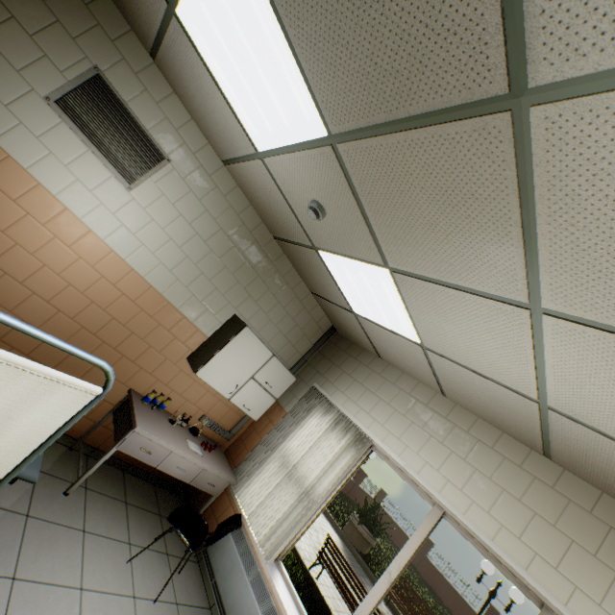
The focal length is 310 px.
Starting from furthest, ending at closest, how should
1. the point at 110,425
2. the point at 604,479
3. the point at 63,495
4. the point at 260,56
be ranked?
the point at 110,425 → the point at 63,495 → the point at 604,479 → the point at 260,56

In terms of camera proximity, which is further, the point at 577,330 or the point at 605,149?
the point at 577,330

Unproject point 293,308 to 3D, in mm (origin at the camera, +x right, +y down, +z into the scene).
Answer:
(-201, 21, 4445)

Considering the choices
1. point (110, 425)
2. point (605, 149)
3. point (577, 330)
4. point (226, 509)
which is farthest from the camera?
point (226, 509)

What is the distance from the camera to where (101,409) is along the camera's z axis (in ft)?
11.3

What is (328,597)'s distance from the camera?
23.4ft

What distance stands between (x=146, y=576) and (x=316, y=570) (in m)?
6.68

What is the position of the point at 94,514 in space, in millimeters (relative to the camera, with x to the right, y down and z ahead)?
(-2044, 1989, 2953)

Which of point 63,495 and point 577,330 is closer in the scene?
point 577,330

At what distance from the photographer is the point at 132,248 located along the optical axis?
10.3ft

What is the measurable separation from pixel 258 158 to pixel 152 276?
5.63 ft

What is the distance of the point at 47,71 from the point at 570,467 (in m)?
5.27

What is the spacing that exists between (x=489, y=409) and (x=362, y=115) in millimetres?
2706

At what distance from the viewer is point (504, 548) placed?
2.46 m

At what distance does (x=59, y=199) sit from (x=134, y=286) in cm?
98

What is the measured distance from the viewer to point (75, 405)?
1047 mm

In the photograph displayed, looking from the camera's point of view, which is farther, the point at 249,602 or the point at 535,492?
the point at 249,602

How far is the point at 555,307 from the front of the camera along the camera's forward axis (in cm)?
145

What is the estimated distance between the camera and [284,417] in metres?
4.31

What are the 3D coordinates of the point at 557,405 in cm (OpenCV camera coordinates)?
(163, 64, 201)

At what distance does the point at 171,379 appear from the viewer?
3783 mm

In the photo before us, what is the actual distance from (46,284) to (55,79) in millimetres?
1722

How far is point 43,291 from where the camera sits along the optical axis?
2.86m
